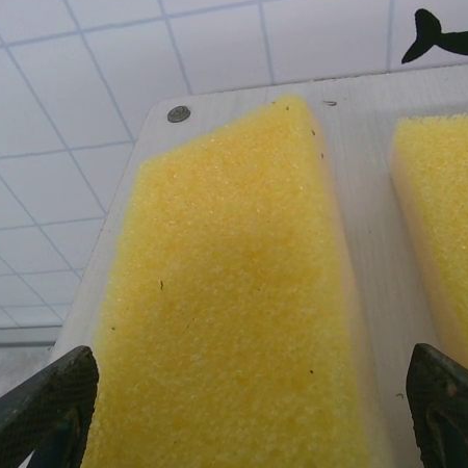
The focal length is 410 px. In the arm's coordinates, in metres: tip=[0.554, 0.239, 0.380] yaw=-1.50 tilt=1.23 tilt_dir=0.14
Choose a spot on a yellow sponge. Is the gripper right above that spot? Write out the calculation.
Yellow sponge: pixel (230, 312)
Going straight down, the gripper lands at: (257, 379)
Offset right in the picture ≈ -0.008 m
Offset up in the picture ≈ 0.019 m
Picture right, in the arm's axes = (cos(yaw), sin(yaw)) = (cos(-1.50), sin(-1.50)) = (0.071, -0.997)
Picture up, in the arm's axes = (-sin(yaw), cos(yaw)) = (0.997, 0.071)
Move = offset right · picture right + offset up · picture up = -0.008 · (0.071, -0.997) + 0.019 · (0.997, 0.071) = (0.018, 0.009) m
Goal = tip + move = (0.554, 0.239) + (0.018, 0.009) = (0.572, 0.248) m
Distance to move = √(0.018² + 0.009²) = 0.02012 m
Lined up (within 0.02 m)? 0.02012 ≥ 0.02, so no
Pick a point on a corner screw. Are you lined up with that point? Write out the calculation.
Corner screw: pixel (179, 113)
Going straight down, the gripper lands at: (257, 379)
Offset right in the picture ≈ -0.041 m
Offset up in the picture ≈ 0.145 m
Picture right, in the arm's axes = (cos(yaw), sin(yaw)) = (cos(-1.50), sin(-1.50)) = (0.071, -0.997)
Picture up, in the arm's axes = (-sin(yaw), cos(yaw)) = (0.997, 0.071)
Move = offset right · picture right + offset up · picture up = -0.041 · (0.071, -0.997) + 0.145 · (0.997, 0.071) = (0.142, 0.051) m
Goal = tip + move = (0.554, 0.239) + (0.142, 0.051) = (0.696, 0.290) m
Distance to move = √(0.142² + 0.051²) = 0.151 m
Lined up (within 0.02 m)? 0.151 ≥ 0.02, so no
